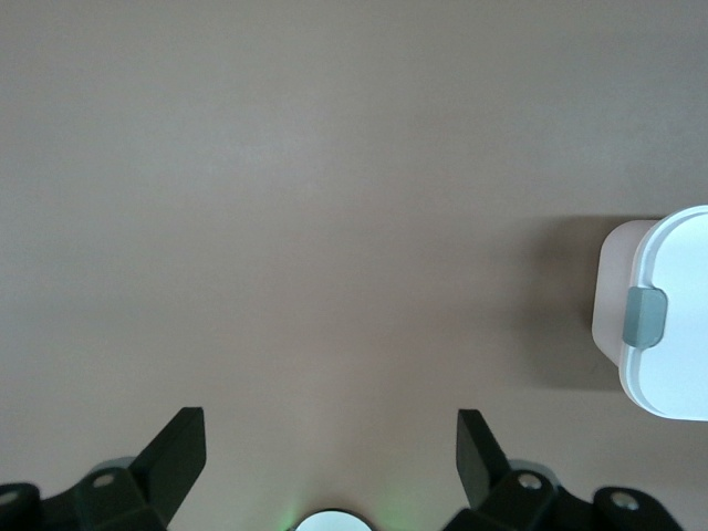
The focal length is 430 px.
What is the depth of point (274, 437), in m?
0.683
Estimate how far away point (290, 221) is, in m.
0.618
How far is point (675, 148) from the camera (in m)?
0.565
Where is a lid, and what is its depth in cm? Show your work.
Position in the image: (665, 354)
Edge pixels: (663, 219), (663, 416)
Span in the image = 416 - 219 = 197 px
Actual span ~ 21.8 cm
Depth = focal length * actual span / span in the image = 430 * 21.8 / 197 = 47.6 cm
